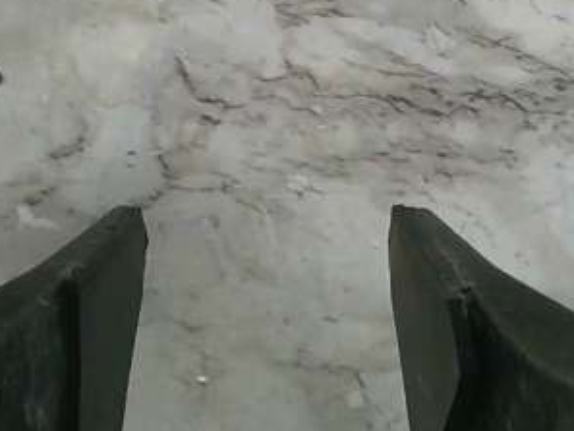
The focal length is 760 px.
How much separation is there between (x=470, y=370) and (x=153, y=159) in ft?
0.647

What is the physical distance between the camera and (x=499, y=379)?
0.077 metres

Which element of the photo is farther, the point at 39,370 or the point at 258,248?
the point at 258,248

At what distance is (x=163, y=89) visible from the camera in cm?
26.9

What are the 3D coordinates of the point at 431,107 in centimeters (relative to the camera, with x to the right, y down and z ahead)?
(4.9, -3.7, 25.3)

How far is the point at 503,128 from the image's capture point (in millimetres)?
249

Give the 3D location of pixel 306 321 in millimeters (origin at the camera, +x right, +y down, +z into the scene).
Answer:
(7, 35, 262)

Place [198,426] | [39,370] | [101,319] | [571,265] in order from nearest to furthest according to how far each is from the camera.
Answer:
1. [39,370]
2. [101,319]
3. [571,265]
4. [198,426]

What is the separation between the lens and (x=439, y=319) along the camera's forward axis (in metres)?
0.105

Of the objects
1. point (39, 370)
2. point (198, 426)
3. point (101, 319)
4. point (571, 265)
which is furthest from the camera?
point (198, 426)

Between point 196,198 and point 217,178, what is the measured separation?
10 millimetres

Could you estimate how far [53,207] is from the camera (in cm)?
27.7

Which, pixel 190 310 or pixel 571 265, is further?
pixel 190 310

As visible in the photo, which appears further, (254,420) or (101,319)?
(254,420)

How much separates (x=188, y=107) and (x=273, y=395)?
0.103m

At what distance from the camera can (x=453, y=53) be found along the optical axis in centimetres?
25.2

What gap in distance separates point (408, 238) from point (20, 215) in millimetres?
188

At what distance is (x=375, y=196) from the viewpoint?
257 mm

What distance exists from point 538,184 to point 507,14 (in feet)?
0.189

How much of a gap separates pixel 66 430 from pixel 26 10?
8.56 inches

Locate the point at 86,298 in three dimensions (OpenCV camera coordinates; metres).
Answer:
(-0.027, 0.011, 0.106)

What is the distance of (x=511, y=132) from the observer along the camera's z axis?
0.249 metres

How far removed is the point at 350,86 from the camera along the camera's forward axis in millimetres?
258
